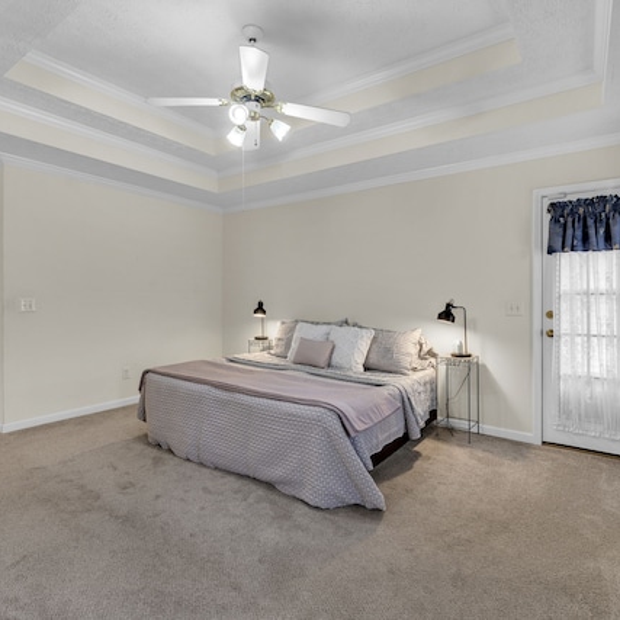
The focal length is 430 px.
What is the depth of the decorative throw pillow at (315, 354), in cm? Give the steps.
Opposite edges: (295, 349), (331, 355)
True size ≈ 33.5 cm
Size in the image = √((331 − 295)² + (355 − 349)²) = 36 px
Distance = focal length × true size / size in the image = 430 × 33.5 / 36 = 400.1 cm
